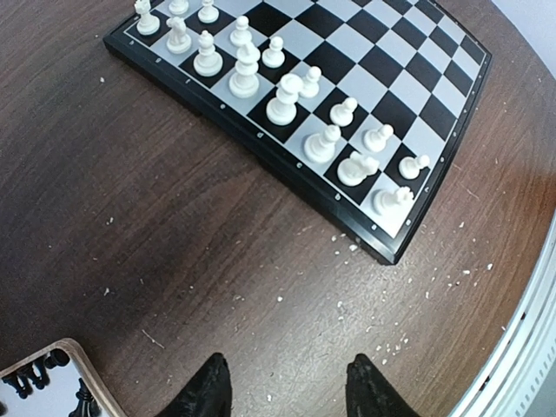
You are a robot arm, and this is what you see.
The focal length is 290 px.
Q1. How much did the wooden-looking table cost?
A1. The photo doesn't show what the table cost, so I can't tell.

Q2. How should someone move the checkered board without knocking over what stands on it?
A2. Hold it by opposite edges, keep it level and move it slowly so that the pieces don't tip over.

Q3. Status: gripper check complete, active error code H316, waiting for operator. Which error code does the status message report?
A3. The status message reports error code H316.

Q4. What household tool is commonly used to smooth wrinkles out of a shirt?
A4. A clothes iron

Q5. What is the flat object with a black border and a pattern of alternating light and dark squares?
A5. It is a chessboard.

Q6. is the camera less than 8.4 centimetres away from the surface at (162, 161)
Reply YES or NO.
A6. NO

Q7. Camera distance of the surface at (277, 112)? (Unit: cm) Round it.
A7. 18

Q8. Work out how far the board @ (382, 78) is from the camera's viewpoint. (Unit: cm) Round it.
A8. 20

